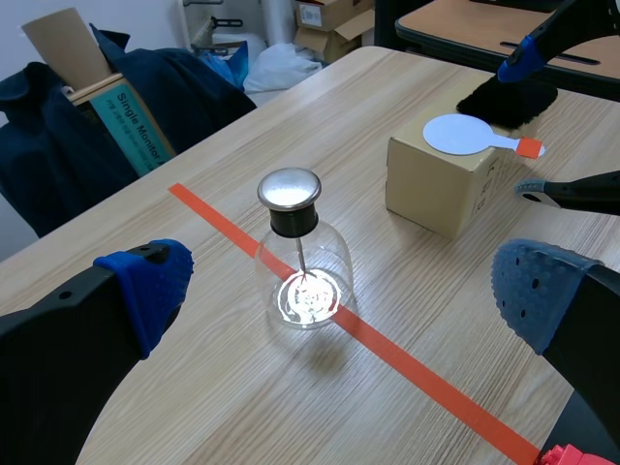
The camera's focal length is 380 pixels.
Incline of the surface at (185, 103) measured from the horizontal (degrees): 76
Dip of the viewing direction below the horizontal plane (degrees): 47
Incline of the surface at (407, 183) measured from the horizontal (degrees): 89
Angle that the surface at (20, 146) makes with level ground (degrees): 17
